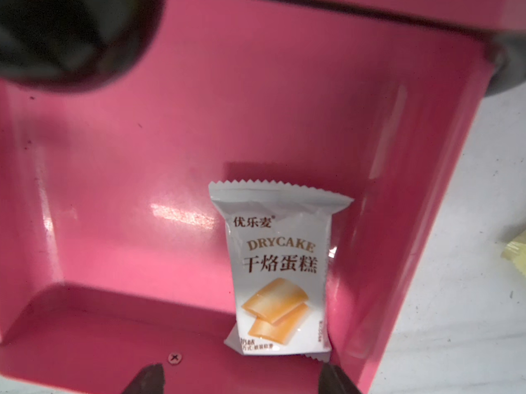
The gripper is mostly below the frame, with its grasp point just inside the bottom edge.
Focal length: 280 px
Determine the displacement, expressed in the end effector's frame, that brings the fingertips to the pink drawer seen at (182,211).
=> Move 34 mm left, 27 mm up and 73 mm forward.
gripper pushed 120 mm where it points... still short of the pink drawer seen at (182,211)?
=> no
